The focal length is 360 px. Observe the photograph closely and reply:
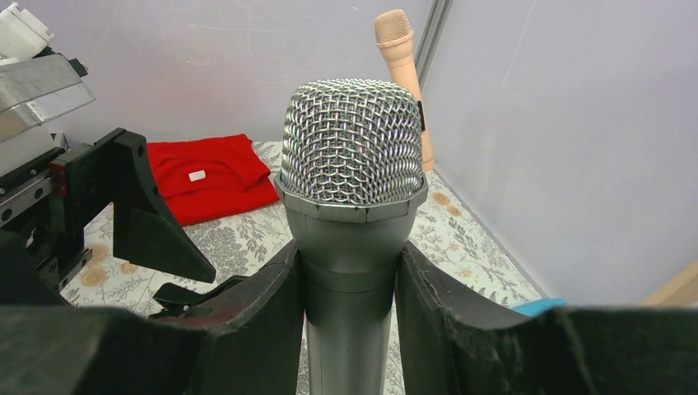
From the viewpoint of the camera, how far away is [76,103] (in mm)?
159

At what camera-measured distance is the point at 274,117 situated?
0.78m

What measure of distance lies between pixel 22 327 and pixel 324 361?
0.12 metres

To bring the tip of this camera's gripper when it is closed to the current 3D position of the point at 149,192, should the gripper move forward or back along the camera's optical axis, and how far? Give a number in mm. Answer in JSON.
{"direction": "forward", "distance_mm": 93}

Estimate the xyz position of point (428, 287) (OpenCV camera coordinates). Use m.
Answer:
(0.019, 0.022, 0.091)

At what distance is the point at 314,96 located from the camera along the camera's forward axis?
3.88 inches

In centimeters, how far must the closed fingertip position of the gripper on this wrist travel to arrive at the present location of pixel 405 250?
3.2

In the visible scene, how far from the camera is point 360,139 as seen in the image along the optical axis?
9.6 cm

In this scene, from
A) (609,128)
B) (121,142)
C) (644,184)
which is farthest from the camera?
(609,128)

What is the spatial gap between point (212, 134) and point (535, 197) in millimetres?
642

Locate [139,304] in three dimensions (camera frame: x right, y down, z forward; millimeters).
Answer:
(-264, 127, 437)

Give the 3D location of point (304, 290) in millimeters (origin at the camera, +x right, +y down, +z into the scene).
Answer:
(-16, 31, 124)

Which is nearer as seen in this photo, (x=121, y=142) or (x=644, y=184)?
(x=121, y=142)

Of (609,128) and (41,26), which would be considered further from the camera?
(609,128)

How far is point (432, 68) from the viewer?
2.665 ft

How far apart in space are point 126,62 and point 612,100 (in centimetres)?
76.3

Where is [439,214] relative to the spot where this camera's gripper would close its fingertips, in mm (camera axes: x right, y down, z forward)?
(171, 7, 553)

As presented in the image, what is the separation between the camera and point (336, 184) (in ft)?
0.32

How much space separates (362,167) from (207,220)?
52.0 centimetres

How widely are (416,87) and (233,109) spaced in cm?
41.6

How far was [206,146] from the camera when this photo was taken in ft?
2.18

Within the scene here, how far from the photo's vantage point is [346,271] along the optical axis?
0.368 ft

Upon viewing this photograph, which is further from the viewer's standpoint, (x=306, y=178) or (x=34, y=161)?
(x=34, y=161)

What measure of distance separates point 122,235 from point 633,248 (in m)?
0.60

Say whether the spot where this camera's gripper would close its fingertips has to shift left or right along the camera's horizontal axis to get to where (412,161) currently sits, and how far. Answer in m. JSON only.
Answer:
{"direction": "right", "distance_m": 0.019}

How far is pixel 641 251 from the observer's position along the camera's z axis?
47.6cm

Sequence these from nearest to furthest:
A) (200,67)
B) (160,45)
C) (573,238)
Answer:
(573,238), (160,45), (200,67)
